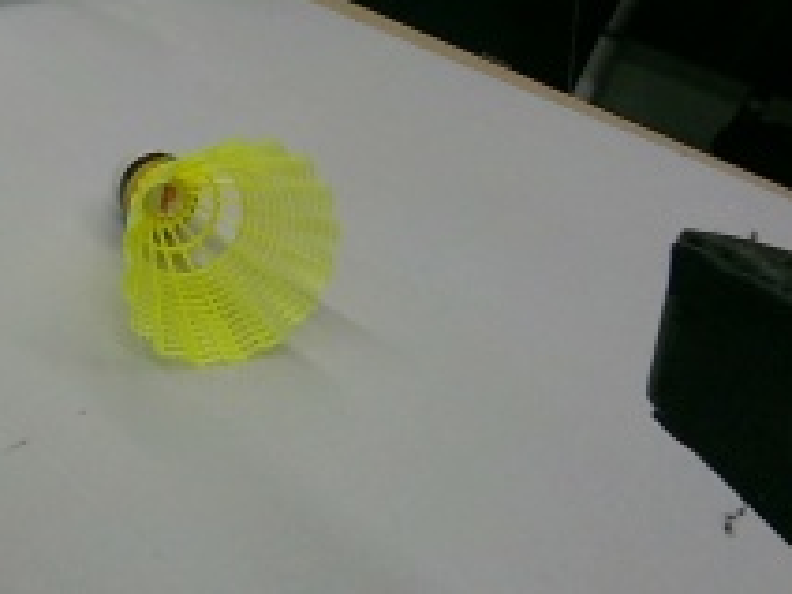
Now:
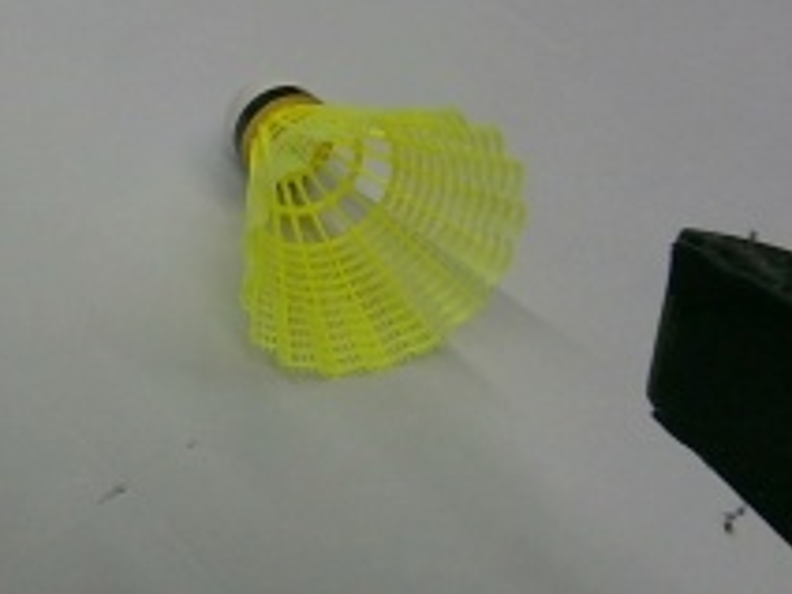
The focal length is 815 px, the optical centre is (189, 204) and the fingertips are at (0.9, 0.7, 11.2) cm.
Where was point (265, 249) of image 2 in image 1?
[142, 270]
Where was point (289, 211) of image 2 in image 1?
[163, 249]
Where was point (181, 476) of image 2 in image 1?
[74, 433]
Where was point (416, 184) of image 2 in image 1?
[260, 221]
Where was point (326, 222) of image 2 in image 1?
[194, 257]
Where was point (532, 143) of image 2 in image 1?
[361, 213]
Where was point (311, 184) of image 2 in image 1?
[182, 230]
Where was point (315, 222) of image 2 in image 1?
[185, 257]
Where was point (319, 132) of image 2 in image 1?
[183, 185]
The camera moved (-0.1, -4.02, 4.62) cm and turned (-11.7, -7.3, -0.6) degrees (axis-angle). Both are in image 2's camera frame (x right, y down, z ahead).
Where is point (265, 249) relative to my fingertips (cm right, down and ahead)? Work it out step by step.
Match in image 1: (142, 270)
Lens distortion: small
Corrected for the turn = (142, 270) rotated by (11.7, 7.3, 0.6) degrees = (247, 103)
Parallax in y = 103 - 249 = -146 px
Pixels from centre = 103 - 204 = -101 px
Depth = (focal length * move down - pixels from centre * move ahead) / parallax = (815 * (-4.02) - (-101) * 4.62) / (-146) = (-3276.3 - (-466.62)) / (-146) = -2809.68 / (-146) = 19.2 cm
Right of the camera = (x - centre x) * depth / focal length = (265 - 189) * 19.2 / 815 = 1.8 cm
Down from the camera = (y - centre y) * depth / focal length = (249 - 204) * 19.2 / 815 = 1.1 cm
From the fingertips = (right, down, depth) - fingertips = (1.8, 1.1, 19.2) - (0.9, 0.7, 11.2) = (0.9, 0.4, 8.0) cm
If I closed now, would that point be between the fingertips? no
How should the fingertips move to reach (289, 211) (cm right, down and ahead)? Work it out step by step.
Match in image 1: (163, 249)
Lens distortion: small
Corrected for the turn = (163, 249) rotated by (11.7, 7.3, 0.6) degrees = (268, 82)
Parallax in y = 82 - 211 = -129 px
Pixels from centre = 82 - 204 = -122 px
Depth = (focal length * move down - pixels from centre * move ahead) / parallax = (815 * (-4.02) - (-122) * 4.62) / (-129) = (-3276.3 - (-563.64)) / (-129) = -2712.66 / (-129) = 21.0 cm
Right of the camera = (x - centre x) * depth / focal length = (289 - 189) * 21.0 / 815 = 2.6 cm
Down from the camera = (y - centre y) * depth / focal length = (211 - 204) * 21.0 / 815 = 0.2 cm
From the fingertips = (right, down, depth) - fingertips = (2.6, 0.2, 21.0) - (0.9, 0.7, 11.2) = (1.7, -0.5, 9.8) cm
If I closed now, would that point be between the fingertips? no
